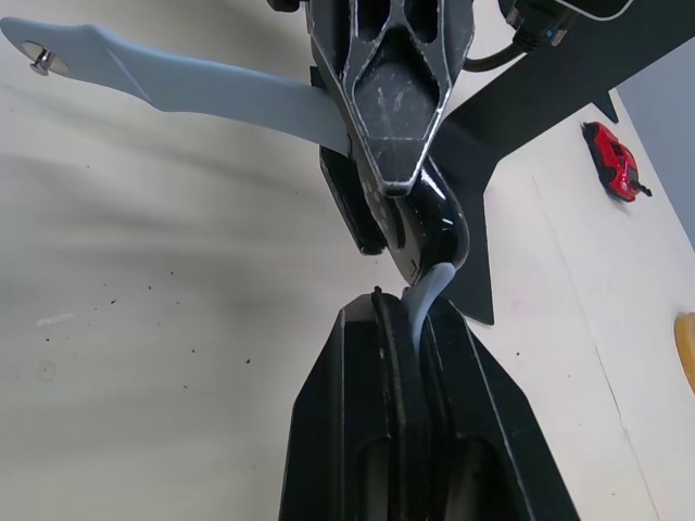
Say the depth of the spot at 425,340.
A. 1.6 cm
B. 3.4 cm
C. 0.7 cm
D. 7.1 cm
D.
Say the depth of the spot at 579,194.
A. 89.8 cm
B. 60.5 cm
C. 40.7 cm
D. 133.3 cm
C.
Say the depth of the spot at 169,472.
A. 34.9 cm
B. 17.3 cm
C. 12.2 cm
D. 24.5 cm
C.
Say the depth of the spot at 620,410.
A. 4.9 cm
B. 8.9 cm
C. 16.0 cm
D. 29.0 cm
D.
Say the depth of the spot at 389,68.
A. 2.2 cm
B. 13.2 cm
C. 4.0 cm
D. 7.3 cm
D.
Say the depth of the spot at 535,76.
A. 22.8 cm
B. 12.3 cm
A.
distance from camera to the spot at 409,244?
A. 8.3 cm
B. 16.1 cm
A.
